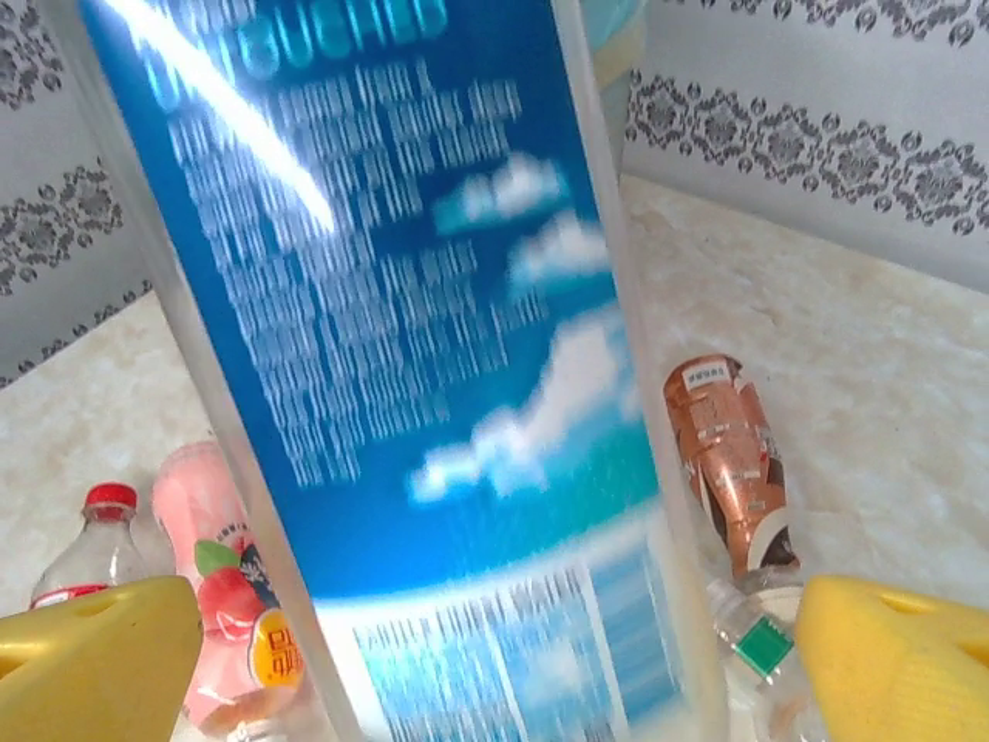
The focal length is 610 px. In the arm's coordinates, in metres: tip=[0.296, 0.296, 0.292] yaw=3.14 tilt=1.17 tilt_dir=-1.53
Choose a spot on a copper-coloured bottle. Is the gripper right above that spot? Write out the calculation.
Copper-coloured bottle: at (727, 464)
Where the gripper would land: (498, 607)
Error right in the image ~ 0.111 m
Error up in the image ~ 0.161 m
Image right, in the arm's axes = (cos(yaw), sin(yaw)) = (cos(3.14), sin(3.14)) = (-1.000, 0.002)
Image up, in the arm's axes = (-sin(yaw), cos(yaw)) = (-0.002, -1.000)
Move = error right * image right + error up * image up = 0.111 * (-1.000, 0.002) + 0.161 * (-0.002, -1.000) = (-0.111, -0.161) m
New position = tip + move = (0.296, 0.296) + (-0.111, -0.161) = (0.185, 0.135) m
Length of the move = sqrt((-0.111)**2 + (-0.161)**2) = 0.196 m
Lined up (within 0.02 m)? 0.196 >= 0.02, so no
